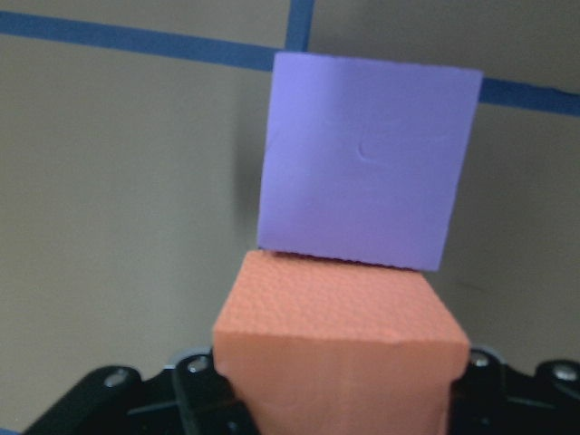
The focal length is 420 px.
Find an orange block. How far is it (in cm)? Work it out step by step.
Location: (337, 348)
Edge pixels: (214, 336), (463, 369)
Apparent size = sqrt((463 - 214)^2 + (369 - 336)^2) = 251 px
Physical size ≈ 5.9 cm
Distance = focal length * physical size / apparent size = 420 * 5.9 / 251 = 9.9 cm
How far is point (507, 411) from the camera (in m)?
0.095
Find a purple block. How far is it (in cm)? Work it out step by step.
Location: (367, 138)
Edge pixels: (354, 260), (379, 60)
Apparent size = sqrt((379 - 354)^2 + (260 - 60)^2) = 202 px
Physical size ≈ 5.8 cm
Distance = focal length * physical size / apparent size = 420 * 5.8 / 202 = 12.1 cm
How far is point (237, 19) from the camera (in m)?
0.179
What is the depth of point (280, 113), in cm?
12.2
